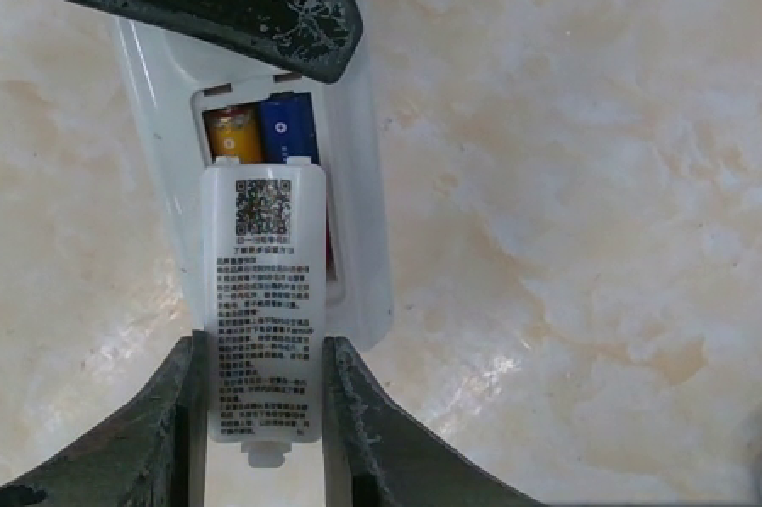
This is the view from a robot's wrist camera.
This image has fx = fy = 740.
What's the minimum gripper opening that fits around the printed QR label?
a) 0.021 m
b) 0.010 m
b
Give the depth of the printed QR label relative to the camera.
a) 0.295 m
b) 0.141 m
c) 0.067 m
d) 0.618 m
b
